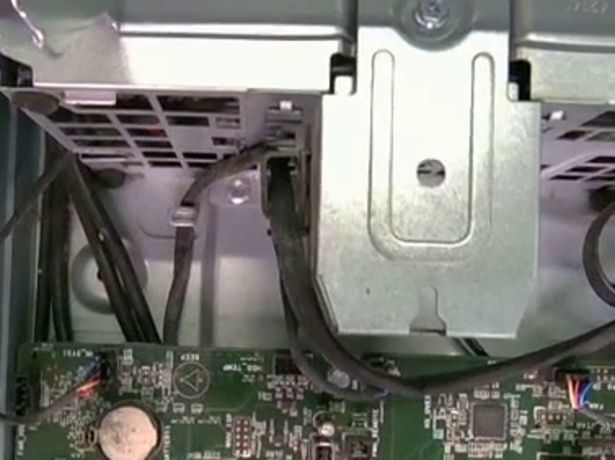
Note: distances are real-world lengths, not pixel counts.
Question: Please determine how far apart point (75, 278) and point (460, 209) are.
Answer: 14.8 cm

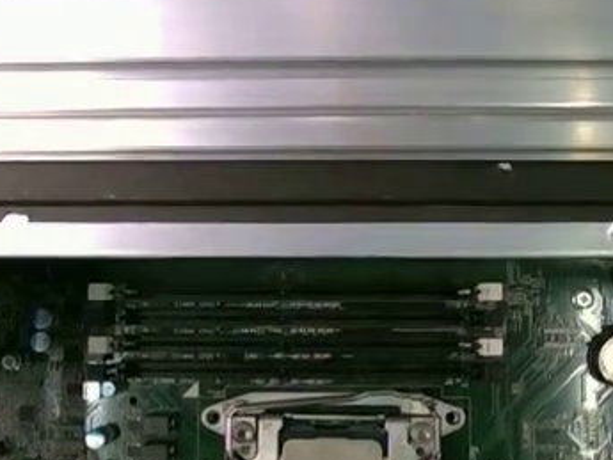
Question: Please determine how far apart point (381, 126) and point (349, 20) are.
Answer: 4.9 cm

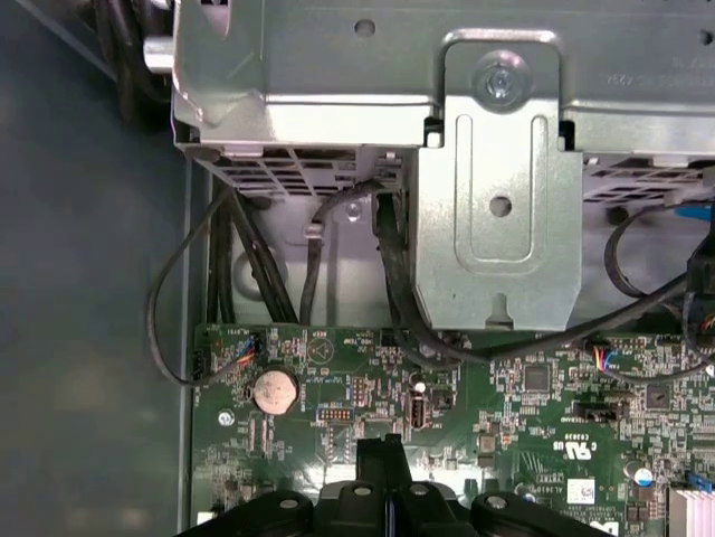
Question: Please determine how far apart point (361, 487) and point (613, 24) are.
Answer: 14.6 cm

